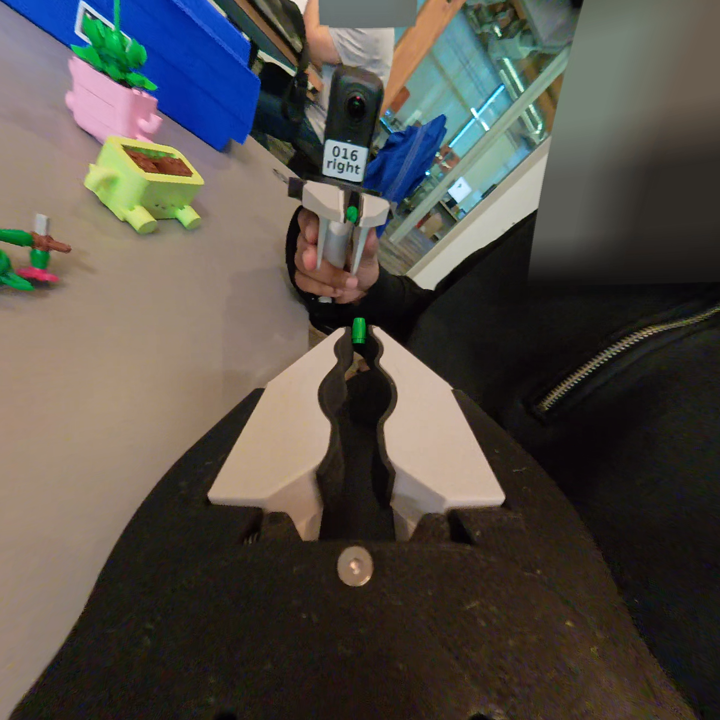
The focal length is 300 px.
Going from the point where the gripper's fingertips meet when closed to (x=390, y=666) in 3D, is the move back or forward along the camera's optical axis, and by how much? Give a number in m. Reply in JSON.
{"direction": "back", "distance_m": 0.112}

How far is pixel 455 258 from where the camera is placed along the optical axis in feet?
9.977

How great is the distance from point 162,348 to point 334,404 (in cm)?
14.3

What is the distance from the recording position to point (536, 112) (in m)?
3.945

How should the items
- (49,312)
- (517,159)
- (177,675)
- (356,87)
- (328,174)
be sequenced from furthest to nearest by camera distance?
1. (517,159)
2. (328,174)
3. (356,87)
4. (49,312)
5. (177,675)

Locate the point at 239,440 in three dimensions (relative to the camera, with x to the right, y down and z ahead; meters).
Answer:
(-0.031, 0.021, 0.077)

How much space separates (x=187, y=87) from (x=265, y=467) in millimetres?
475

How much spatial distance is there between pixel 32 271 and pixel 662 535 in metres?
0.324

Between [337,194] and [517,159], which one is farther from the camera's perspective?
[517,159]

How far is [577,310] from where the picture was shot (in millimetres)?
209

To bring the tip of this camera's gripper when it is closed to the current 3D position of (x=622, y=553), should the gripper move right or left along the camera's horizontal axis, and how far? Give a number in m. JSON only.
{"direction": "right", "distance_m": 0.121}

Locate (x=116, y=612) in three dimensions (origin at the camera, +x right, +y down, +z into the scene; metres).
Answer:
(-0.039, 0.040, 0.048)

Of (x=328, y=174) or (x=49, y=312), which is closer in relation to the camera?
(x=49, y=312)

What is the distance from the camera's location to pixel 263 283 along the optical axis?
0.998ft

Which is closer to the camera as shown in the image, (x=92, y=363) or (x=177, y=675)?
(x=177, y=675)

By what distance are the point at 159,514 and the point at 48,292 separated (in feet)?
0.581

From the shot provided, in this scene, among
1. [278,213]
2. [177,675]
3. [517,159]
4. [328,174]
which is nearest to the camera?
[177,675]

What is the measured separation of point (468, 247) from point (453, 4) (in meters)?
1.638

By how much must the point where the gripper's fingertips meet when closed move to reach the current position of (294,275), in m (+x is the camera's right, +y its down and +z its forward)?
(-0.067, -0.072, 0.155)

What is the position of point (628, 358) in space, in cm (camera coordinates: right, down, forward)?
(15.1, -0.1, 17.0)

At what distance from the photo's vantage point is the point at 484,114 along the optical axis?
490.8 centimetres

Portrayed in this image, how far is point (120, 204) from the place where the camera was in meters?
0.218

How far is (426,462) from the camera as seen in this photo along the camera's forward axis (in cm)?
7.2

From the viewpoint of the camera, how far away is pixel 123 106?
0.236 metres

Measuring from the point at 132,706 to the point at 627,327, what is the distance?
24.1 centimetres

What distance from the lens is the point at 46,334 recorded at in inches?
5.95

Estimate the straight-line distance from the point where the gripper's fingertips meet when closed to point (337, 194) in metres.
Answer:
0.094
